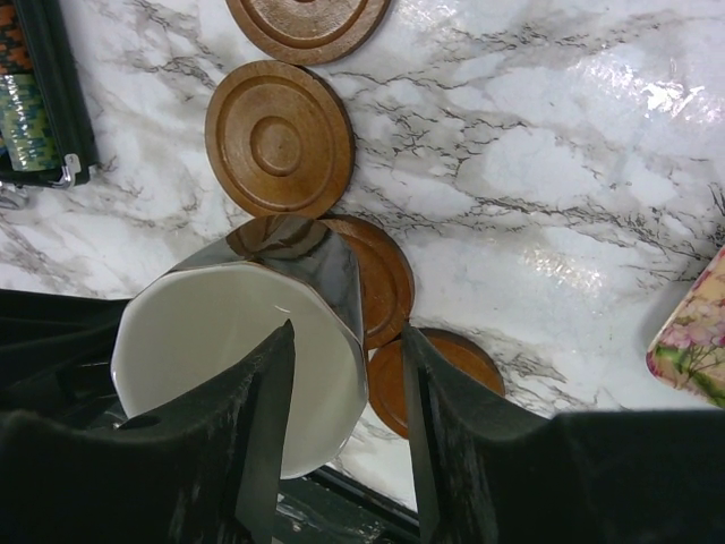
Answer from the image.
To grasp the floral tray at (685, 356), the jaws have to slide right.
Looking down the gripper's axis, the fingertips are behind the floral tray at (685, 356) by 5.9 centimeters.
